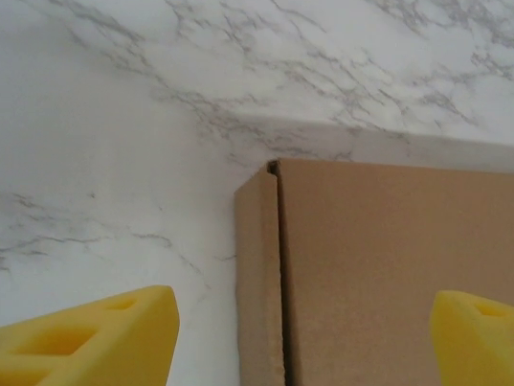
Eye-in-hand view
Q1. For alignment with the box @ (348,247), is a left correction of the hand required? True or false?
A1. false

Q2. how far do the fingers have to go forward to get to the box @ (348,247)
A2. 6.7 centimetres

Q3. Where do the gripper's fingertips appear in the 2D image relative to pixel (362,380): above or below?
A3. above

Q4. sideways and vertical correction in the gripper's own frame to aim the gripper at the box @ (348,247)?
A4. 1.9 centimetres right / 3.3 centimetres down

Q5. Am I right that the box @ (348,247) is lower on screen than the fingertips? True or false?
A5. false

